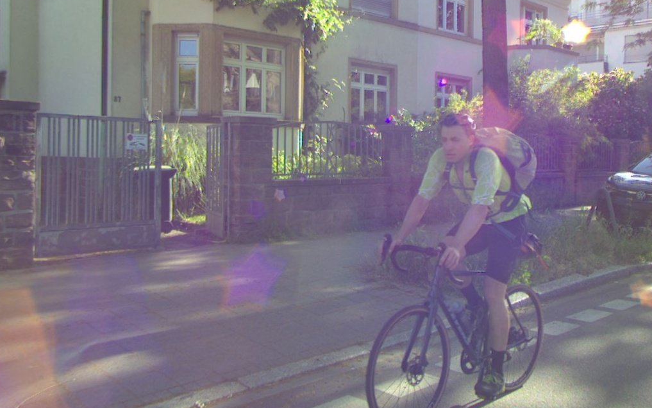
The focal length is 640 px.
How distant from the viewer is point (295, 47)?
47.9 feet

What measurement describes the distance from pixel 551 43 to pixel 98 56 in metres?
16.2

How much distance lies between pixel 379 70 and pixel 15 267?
44.2 ft

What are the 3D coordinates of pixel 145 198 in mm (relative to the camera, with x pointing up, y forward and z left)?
(78, 8409, 2384)

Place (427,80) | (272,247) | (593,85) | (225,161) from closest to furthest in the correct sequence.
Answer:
(272,247), (225,161), (427,80), (593,85)

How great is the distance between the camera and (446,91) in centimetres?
2101

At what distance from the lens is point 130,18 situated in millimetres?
13102

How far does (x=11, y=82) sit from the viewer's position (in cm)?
1564

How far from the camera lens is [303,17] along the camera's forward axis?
46.9 feet

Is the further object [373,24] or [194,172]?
[373,24]

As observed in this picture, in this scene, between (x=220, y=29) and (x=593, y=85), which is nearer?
(x=220, y=29)

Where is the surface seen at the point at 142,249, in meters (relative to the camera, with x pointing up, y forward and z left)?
(-0.56, 8.35, 2.40)

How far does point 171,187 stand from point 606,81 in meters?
19.5

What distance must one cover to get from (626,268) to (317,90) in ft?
32.7

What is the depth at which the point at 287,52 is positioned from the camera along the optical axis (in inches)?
574

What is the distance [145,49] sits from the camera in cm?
1339

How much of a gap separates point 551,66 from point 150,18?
15.2m

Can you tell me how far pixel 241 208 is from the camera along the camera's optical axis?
30.5ft

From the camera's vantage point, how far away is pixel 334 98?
17.3m

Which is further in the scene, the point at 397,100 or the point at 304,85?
the point at 397,100

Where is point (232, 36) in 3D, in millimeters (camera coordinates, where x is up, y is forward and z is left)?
(3503, 13575, 2040)

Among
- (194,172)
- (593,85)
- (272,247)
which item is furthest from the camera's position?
(593,85)

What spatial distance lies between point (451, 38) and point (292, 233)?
42.8 feet
